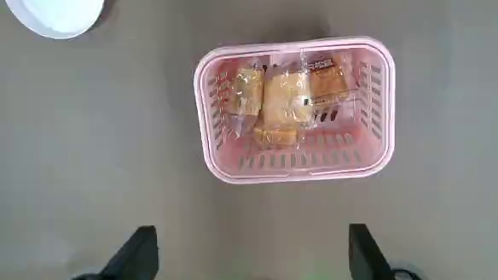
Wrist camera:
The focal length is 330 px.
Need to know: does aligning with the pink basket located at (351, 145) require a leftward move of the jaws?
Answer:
No
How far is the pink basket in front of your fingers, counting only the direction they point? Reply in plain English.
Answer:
397 millimetres in the pointing direction.
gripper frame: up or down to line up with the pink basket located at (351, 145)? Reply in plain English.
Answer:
Shift down.
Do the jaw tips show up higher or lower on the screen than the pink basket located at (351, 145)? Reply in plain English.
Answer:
The jaw tips are lower in the image.
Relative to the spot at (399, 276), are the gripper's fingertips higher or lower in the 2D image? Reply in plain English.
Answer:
The gripper's fingertips are higher in the 2D image.
